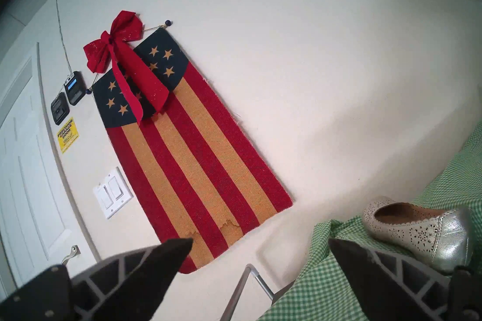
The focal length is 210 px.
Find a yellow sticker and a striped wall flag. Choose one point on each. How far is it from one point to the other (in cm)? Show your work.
Yellow sticker: pixel (67, 135), depth ≈ 64.4 cm
Striped wall flag: pixel (199, 179), depth ≈ 55.1 cm
Difference in the image plane ≈ 55.4 cm
Depth difference = 64.4 - 55.1 = 9.3 cm
Distance = sqrt(difference in the image plane^2 + depth difference^2) = sqrt(55.4^2 + 9.3^2) = 56.2 cm
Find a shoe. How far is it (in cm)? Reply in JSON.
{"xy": [437, 236], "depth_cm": 19.8}
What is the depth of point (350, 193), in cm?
50.1
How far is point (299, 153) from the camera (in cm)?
52.7
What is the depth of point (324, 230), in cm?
43.3
